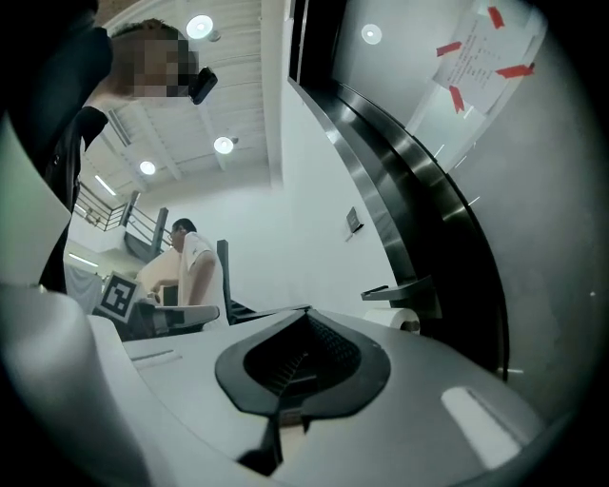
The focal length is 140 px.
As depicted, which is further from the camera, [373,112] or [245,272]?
[245,272]

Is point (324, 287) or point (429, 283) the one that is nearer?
point (429, 283)

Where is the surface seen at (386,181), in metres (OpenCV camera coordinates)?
(0.250, -0.178, 0.391)

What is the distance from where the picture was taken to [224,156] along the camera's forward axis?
430.2 cm

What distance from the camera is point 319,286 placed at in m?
1.47

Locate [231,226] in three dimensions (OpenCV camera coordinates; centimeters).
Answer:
(-209.2, -34.5, 379.3)

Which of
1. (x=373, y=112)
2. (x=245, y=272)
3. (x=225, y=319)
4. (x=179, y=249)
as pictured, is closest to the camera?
(x=373, y=112)

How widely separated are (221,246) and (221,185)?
3236 millimetres

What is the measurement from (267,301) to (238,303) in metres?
0.71

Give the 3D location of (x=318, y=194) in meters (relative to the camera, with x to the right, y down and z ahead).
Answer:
(0.094, -0.336, 1.051)

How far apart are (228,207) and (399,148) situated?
4529mm

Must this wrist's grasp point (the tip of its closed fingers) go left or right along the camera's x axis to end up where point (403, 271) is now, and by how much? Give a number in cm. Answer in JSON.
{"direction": "right", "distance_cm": 25.2}

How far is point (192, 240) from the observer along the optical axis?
0.67 m

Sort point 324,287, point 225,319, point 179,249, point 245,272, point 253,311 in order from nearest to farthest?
1. point 225,319
2. point 179,249
3. point 324,287
4. point 253,311
5. point 245,272

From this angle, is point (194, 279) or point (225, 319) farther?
point (225, 319)

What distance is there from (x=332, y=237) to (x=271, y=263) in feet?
9.31

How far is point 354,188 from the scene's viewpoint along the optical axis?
559mm

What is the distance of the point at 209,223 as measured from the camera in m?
3.79

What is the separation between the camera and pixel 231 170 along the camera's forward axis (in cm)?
466.0

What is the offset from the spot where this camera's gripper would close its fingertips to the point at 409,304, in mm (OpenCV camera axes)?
(257, 106, 178)

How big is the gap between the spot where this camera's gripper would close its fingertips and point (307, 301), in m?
2.57

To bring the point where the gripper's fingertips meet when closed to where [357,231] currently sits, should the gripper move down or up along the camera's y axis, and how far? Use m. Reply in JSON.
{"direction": "up", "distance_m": 0.085}

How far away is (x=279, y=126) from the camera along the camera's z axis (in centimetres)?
334.7

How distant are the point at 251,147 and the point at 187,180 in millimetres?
2830

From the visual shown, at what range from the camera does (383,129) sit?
50.3 centimetres

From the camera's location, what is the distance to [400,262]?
0.33 m

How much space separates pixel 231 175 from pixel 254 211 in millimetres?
1959
